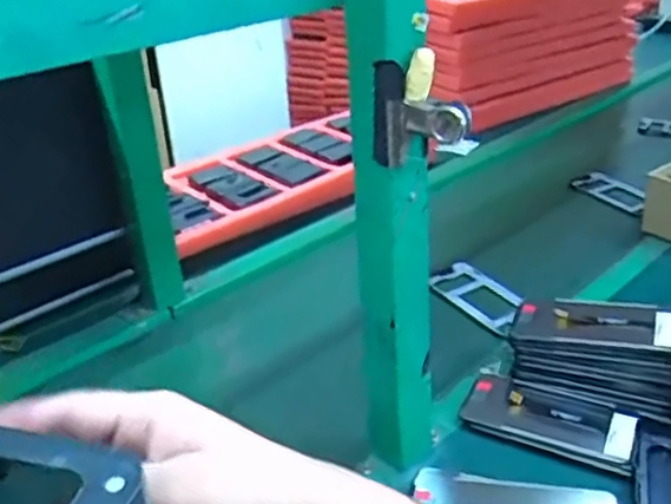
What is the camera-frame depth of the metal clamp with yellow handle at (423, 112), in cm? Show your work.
Edges: (393, 60), (393, 168)
Physical size across the line of sight ≈ 7.3 cm
Size in the image = 168 − 60 = 108 px
Focal length ≈ 730 px
Depth = focal length × physical size / size in the image = 730 × 7.3 / 108 = 49.3 cm
